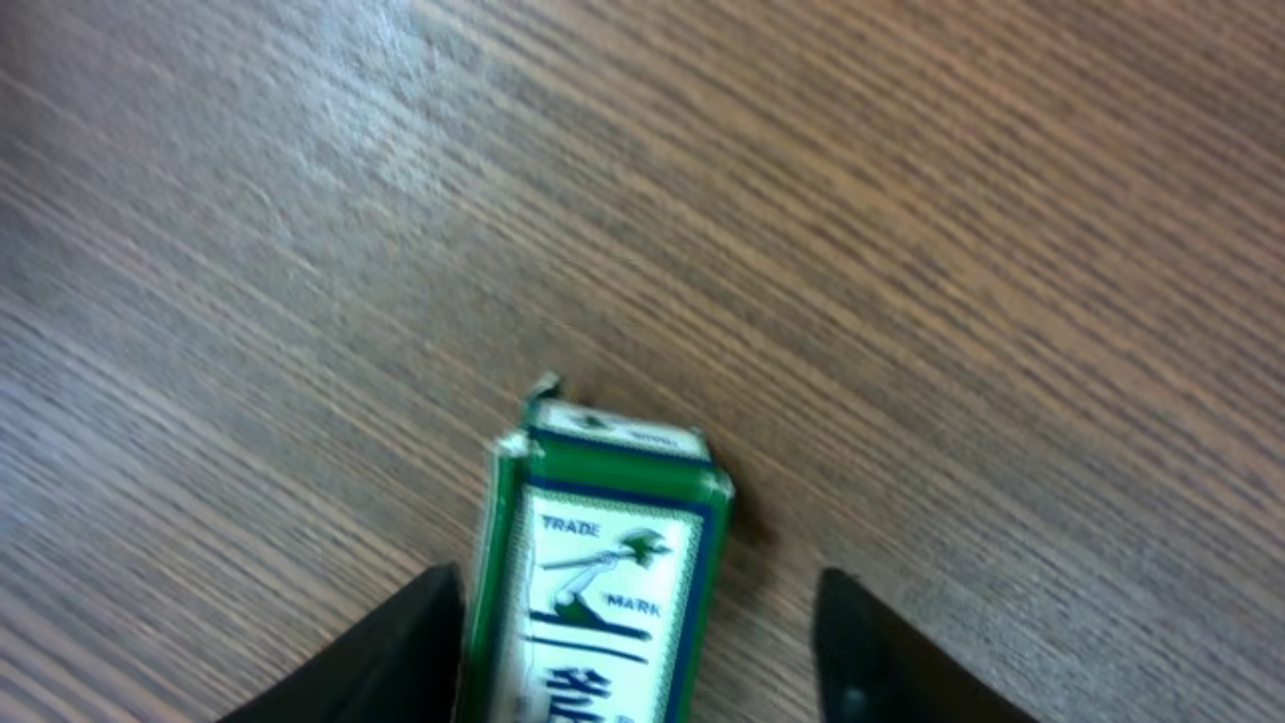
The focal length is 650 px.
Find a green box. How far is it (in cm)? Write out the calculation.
Pixel: (609, 511)
Endpoints: (481, 546), (714, 578)
Size in the image = √((714 - 481)² + (578 - 546)²) = 235 px
Physical size ≈ 3.2 cm
Distance = focal length · physical size / size in the image = 650 · 3.2 / 235 = 8.9 cm
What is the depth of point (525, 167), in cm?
10.9
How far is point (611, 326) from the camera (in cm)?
10.9
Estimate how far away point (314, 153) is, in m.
0.110
